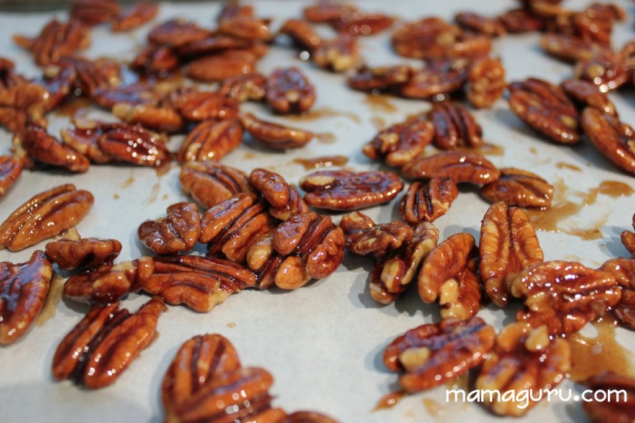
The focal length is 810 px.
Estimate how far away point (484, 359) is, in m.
0.21
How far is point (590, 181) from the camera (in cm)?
27.5
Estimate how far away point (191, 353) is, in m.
0.21
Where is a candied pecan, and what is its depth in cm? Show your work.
Location: (438, 352)
Edges: (386, 366), (494, 333)
Size in pixels = sqrt((494 - 386)**2 + (366 - 333)**2) = 113 px
Actual size ~ 2.9 cm
Depth = focal length * actual size / size in pixels = 810 * 2.9 / 113 = 20.8 cm
